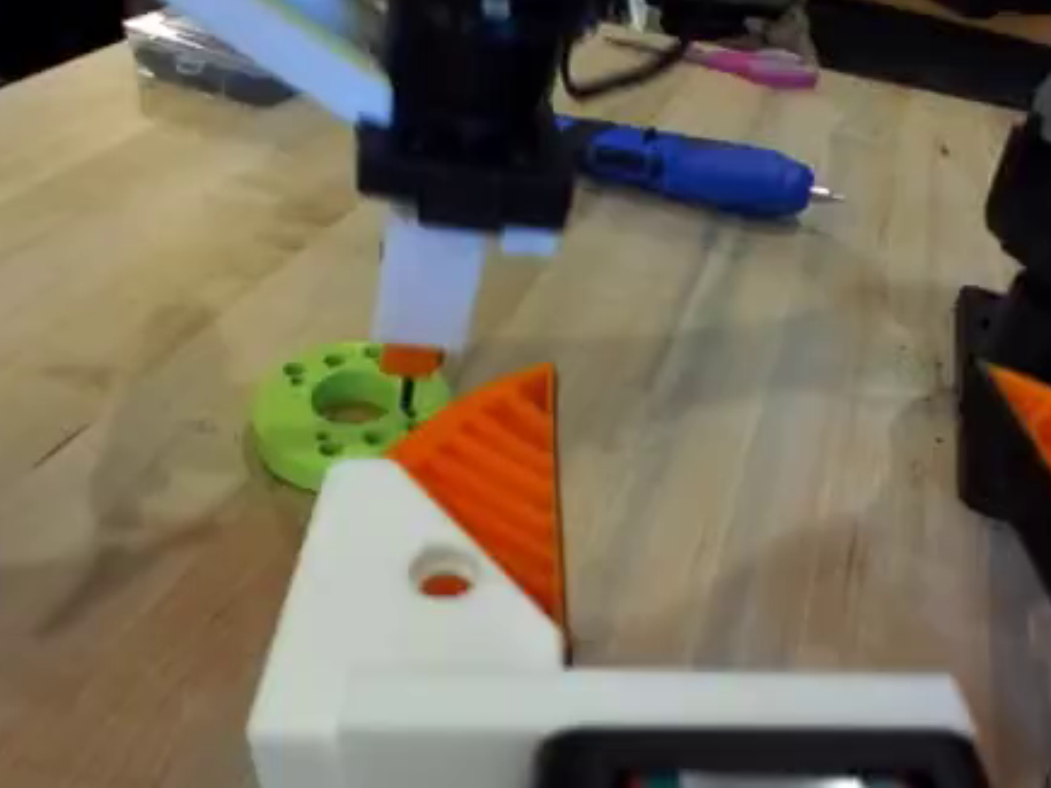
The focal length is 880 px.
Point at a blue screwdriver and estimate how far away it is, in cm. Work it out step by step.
Location: (726, 175)
Edge pixels: (692, 200), (702, 138)
Apparent span = sqrt((702 - 692)**2 + (200 - 138)**2) = 63 px
Physical span ~ 4.2 cm
Depth = focal length * physical span / apparent span = 880 * 4.2 / 63 = 58.7 cm
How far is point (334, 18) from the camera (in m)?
0.28
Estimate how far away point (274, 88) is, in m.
0.67
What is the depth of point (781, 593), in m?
0.36
